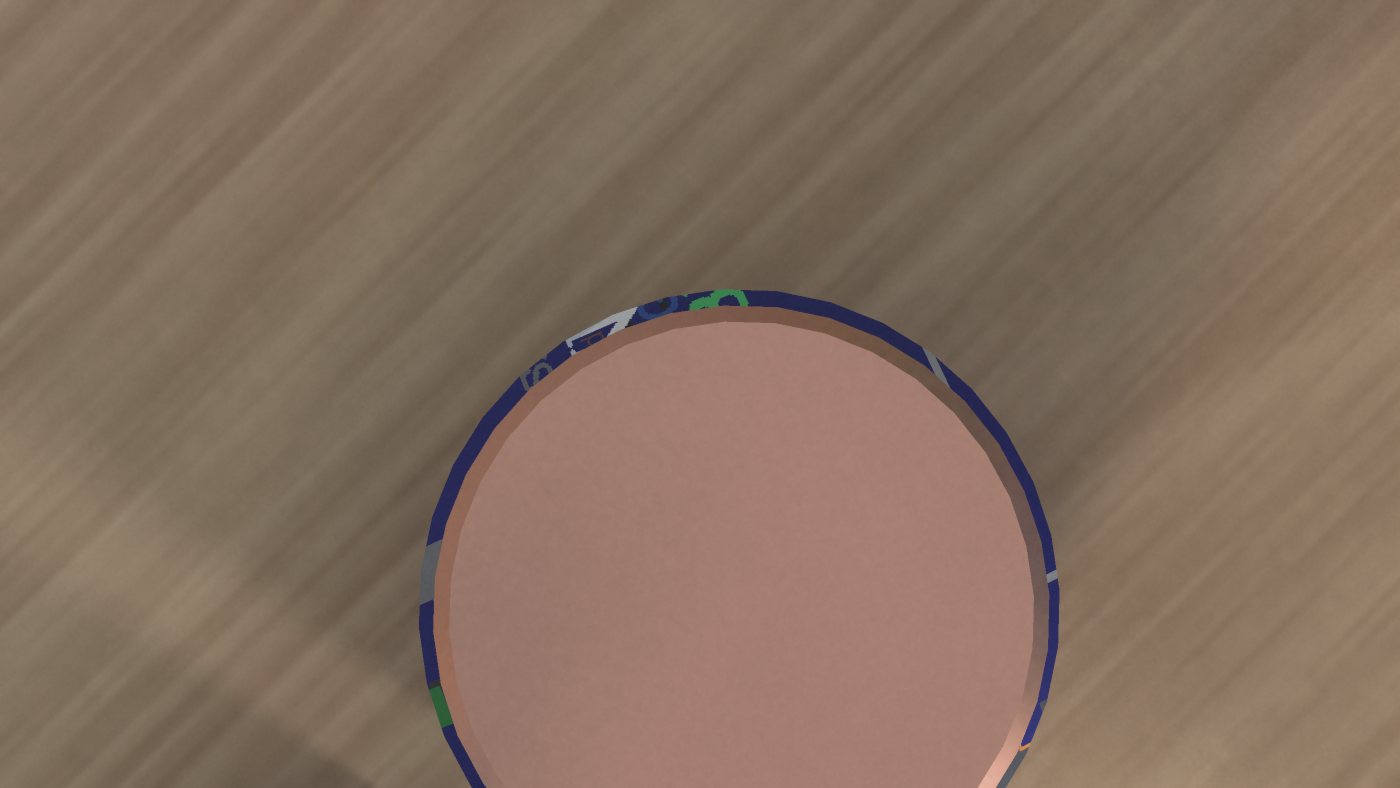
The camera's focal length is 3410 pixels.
Please verify whether the lens is less than 20 cm from the jar near 739,563. (Y/N)
N

Report the depth value at the point at 862,478. [centimeters]
about 39.7 cm

how far away is the point at 227,574 from the camera in this shot
[centimeters]
about 50.6 cm

Depth estimate for the point at 1055,685, please. [centimeters]
about 50.6 cm

I'm trying to figure out if the point at 777,104 or the point at 475,770 is closer to the camera. Which?
the point at 475,770

What's the camera depth reading for the point at 1044,685? [centimeters]
about 41.5 cm

From where this photo was taken, how far away is the point at 87,748? [centimeters]
about 50.5 cm

Give the 3D distance separating the jar near 739,563 and the point at 1044,685. [centimeters]
about 4.5 cm

